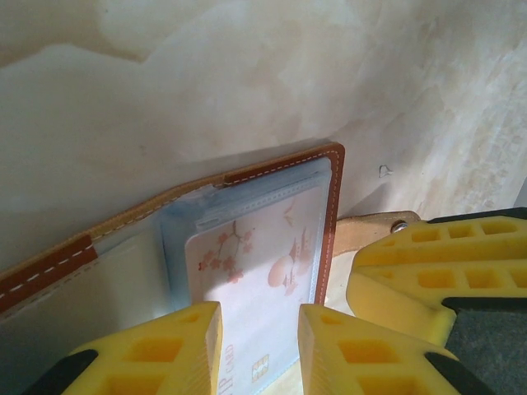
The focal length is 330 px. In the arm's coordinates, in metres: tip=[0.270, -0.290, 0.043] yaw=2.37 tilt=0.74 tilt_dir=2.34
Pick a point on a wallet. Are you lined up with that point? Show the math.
Wallet: pixel (240, 239)
Going straight down, the gripper lands at: (233, 294)
Gap right in the picture ≈ 0.004 m
Gap up in the picture ≈ 0.020 m
Picture right, in the arm's axes = (cos(yaw), sin(yaw)) = (cos(2.37), sin(2.37)) = (-0.717, 0.697)
Picture up, in the arm's axes = (-sin(yaw), cos(yaw)) = (-0.697, -0.717)
Move = gap right * picture right + gap up * picture up = 0.004 * (-0.717, 0.697) + 0.020 * (-0.697, -0.717) = (-0.017, -0.012) m
New position = tip + move = (0.270, -0.290) + (-0.017, -0.012) = (0.253, -0.302) m
Length of the move = sqrt((-0.017)^2 + (-0.012)^2) = 0.021 m
Lined up (within 0.02 m)? 0.021 >= 0.02, so no
